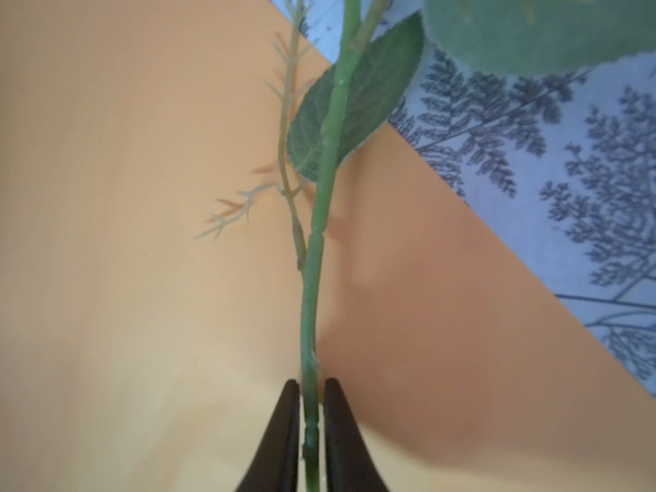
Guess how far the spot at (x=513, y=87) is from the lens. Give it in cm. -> 8.1 centimetres
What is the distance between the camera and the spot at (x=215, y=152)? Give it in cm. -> 10.0 centimetres
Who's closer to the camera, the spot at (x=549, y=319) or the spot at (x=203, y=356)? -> the spot at (x=549, y=319)
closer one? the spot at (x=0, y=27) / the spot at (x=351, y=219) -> the spot at (x=351, y=219)
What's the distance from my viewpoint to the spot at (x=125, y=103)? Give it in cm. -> 10.6 centimetres
